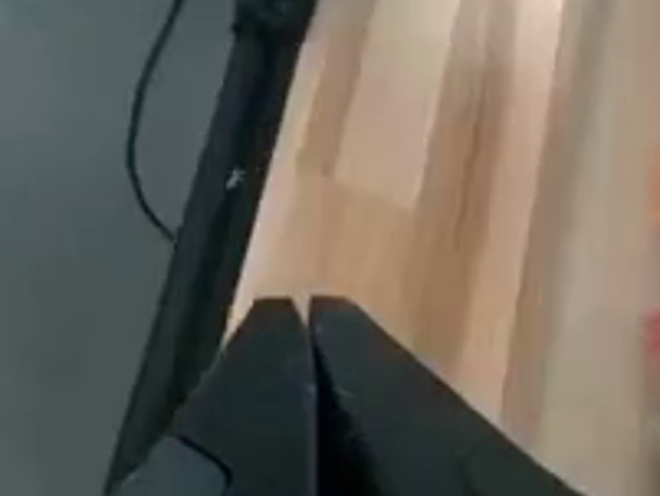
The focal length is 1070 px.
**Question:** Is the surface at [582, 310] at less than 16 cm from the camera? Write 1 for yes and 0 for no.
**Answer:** 0

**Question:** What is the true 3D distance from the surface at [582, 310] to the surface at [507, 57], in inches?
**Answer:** 7.6 in.

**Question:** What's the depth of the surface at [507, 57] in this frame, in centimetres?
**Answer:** 38.6 cm.

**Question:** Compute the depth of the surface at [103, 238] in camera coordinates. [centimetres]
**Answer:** 109.5 cm.

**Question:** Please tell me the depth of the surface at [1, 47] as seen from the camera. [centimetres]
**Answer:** 110.1 cm.

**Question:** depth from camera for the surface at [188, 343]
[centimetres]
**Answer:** 30.7 cm.

